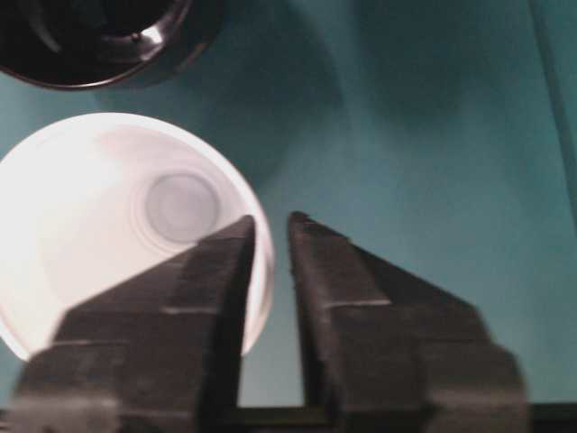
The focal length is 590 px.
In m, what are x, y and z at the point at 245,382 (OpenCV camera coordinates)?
(-0.016, 0.063, 0.235)

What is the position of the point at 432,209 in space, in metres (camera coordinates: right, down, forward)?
(0.054, -0.006, 0.215)

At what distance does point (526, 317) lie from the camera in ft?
0.73

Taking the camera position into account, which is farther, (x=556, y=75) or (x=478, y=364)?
(x=556, y=75)

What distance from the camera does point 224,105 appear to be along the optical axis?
0.686ft

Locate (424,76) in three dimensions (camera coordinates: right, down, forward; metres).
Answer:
(0.049, -0.052, 0.204)

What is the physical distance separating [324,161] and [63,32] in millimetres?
99

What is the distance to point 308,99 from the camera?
0.21m

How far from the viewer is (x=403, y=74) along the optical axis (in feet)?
0.67

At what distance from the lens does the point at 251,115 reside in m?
0.21

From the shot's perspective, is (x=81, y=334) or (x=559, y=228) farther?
(x=559, y=228)

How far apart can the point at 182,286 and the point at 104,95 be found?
0.445 feet

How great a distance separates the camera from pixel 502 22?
199mm

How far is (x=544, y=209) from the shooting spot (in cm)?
21.4

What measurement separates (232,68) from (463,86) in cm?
8.1

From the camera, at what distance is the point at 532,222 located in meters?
0.21

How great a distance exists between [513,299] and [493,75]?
0.08 metres

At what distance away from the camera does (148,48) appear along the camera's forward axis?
0.20m

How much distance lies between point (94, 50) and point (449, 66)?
0.12 metres
